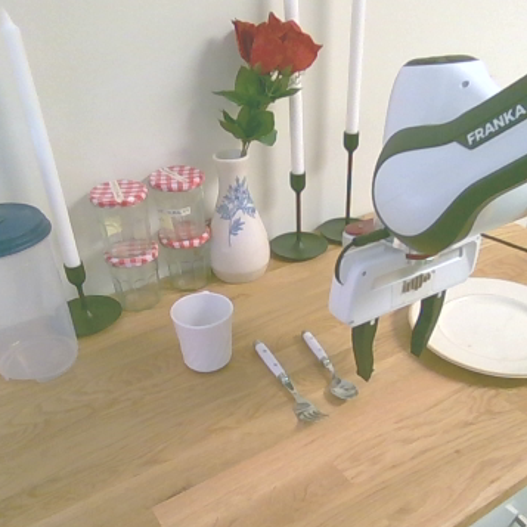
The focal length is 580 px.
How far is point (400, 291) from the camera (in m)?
0.632
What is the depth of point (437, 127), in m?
0.421
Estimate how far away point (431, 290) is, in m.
0.663
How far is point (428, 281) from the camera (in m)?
0.652
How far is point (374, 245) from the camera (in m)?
0.593
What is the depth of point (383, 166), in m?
0.459
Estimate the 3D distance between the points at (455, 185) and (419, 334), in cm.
32.7
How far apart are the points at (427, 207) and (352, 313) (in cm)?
18.8
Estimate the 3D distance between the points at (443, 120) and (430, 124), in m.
0.012
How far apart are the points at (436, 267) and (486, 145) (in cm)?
26.3
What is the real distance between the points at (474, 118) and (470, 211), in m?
0.063
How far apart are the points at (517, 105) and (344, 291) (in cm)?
25.9
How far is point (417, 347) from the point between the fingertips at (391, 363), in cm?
4.1
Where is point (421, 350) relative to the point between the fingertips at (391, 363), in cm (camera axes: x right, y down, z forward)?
3.8, -1.7, 0.6
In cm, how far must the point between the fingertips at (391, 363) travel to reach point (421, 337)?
4.9
